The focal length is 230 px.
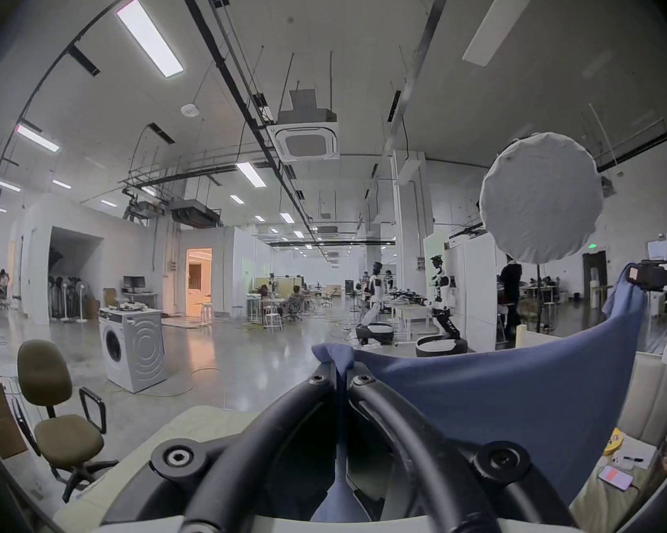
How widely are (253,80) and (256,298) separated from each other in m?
5.69

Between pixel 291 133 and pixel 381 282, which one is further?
pixel 381 282

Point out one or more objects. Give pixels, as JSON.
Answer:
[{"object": "washing machine", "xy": [132, 349]}]

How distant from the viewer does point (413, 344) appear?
385.9 cm

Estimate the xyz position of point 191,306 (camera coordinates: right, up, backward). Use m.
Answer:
(-4.636, -1.323, -6.552)

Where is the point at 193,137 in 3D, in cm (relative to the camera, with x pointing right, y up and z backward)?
(-390.6, 355.5, -494.4)

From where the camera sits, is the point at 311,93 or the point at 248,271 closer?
the point at 311,93

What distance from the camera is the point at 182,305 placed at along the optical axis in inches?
254.14

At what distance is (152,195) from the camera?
5.54 metres

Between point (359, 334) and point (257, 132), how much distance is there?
12.943ft

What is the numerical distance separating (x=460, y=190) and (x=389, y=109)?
400.9cm

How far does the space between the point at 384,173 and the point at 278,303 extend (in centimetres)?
527.8

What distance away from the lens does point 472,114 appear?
4.16 m

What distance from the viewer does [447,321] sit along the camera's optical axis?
111.69 inches

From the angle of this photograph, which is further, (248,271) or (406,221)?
(248,271)

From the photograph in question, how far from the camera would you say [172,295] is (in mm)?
6305

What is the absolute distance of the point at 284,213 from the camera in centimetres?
783.7

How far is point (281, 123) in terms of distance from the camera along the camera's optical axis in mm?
2728
